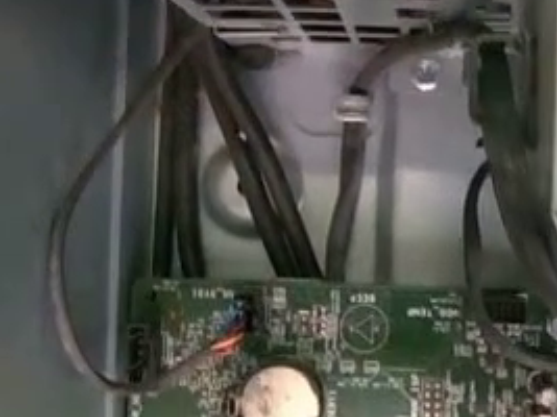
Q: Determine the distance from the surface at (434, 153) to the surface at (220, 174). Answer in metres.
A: Approximately 0.059 metres.
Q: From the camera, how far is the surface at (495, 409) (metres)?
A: The surface at (495, 409) sits about 0.207 metres away.
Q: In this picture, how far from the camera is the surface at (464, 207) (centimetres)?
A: It's 21.8 centimetres away.
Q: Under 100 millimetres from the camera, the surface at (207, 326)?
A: No.
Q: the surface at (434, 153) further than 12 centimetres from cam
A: Yes.
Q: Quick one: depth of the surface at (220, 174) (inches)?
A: The surface at (220, 174) sits about 9.2 inches away.
